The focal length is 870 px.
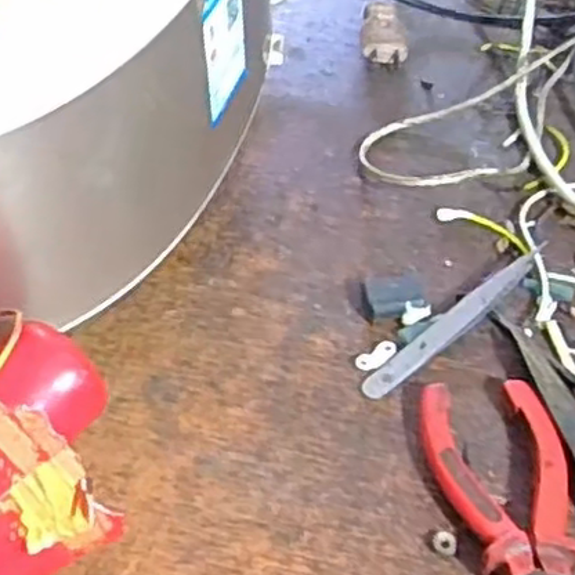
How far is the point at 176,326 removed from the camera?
415 millimetres

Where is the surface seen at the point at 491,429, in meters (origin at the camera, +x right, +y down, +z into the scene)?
(0.088, 0.061, 0.377)

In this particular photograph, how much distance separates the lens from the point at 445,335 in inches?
15.85

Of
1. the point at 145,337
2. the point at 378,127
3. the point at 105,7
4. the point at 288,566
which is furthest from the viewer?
the point at 378,127

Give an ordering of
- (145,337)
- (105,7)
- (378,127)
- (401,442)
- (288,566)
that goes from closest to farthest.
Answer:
1. (105,7)
2. (288,566)
3. (401,442)
4. (145,337)
5. (378,127)

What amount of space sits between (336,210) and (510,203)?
0.317 feet

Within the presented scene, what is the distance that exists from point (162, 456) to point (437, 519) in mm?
114

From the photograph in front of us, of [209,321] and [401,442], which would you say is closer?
[401,442]

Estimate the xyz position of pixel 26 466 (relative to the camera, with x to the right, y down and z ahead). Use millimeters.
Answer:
(-77, 52, 265)

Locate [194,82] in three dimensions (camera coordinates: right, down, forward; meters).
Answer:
(-0.040, -0.087, 0.365)

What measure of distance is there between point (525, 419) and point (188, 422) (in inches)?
5.59

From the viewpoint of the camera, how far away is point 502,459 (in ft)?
1.208

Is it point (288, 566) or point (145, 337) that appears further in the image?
point (145, 337)

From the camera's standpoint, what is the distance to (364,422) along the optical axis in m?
0.380

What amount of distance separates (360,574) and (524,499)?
7.5 centimetres

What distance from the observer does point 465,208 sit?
18.47 inches

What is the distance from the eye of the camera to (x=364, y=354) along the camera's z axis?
40.1 centimetres

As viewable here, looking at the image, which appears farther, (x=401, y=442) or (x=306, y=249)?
(x=306, y=249)

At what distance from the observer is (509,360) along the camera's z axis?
397 mm

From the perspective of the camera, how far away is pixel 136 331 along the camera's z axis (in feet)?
1.356

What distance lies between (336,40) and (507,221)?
205 millimetres

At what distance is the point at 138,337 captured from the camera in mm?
411

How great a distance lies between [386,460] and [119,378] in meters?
0.122
